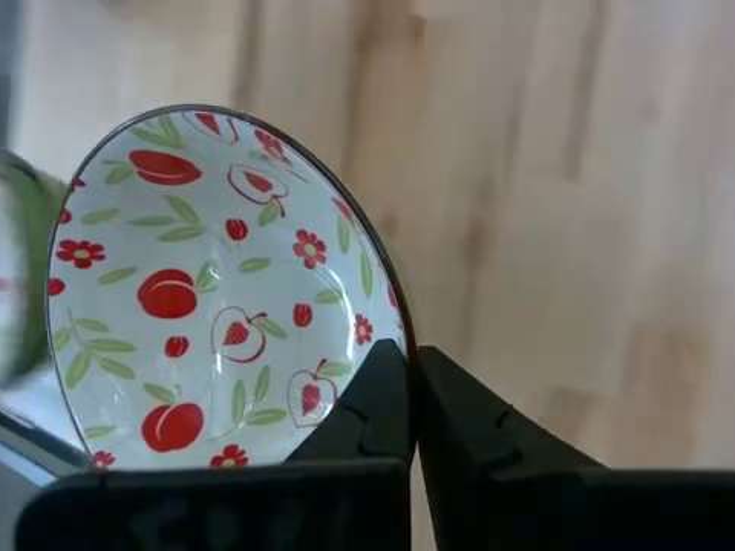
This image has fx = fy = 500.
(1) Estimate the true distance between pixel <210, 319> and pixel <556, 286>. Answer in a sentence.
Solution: The real-world distance between pixel <210, 319> and pixel <556, 286> is approximately 25.9 cm.
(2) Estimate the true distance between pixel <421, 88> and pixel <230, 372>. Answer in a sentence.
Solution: The real-world distance between pixel <421, 88> and pixel <230, 372> is approximately 31.3 cm.
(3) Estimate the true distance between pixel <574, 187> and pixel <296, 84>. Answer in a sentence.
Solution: The real-world distance between pixel <574, 187> and pixel <296, 84> is approximately 24.6 cm.
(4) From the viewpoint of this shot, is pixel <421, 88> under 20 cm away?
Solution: nope
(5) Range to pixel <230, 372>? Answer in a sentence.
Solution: The z-distance from the camera to pixel <230, 372> is 16.0 cm.
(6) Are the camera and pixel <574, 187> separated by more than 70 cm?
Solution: nope
